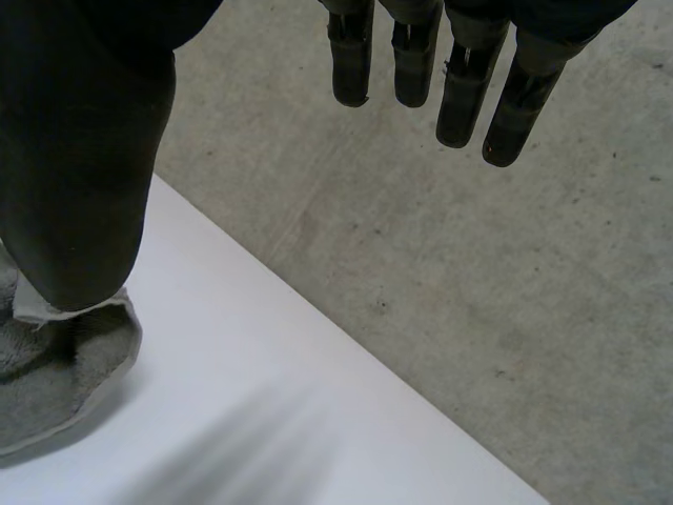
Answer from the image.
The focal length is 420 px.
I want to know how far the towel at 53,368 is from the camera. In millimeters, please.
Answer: 283 mm from the camera.
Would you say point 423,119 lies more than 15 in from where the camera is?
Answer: Yes.
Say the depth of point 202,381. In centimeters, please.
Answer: The depth is 38.6 cm.
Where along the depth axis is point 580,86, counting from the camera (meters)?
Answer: It's roughly 0.568 m from the lens.
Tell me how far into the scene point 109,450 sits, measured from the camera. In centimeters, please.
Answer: Maybe 27.3 cm.
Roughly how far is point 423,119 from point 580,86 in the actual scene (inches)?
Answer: About 8.6 in apart.
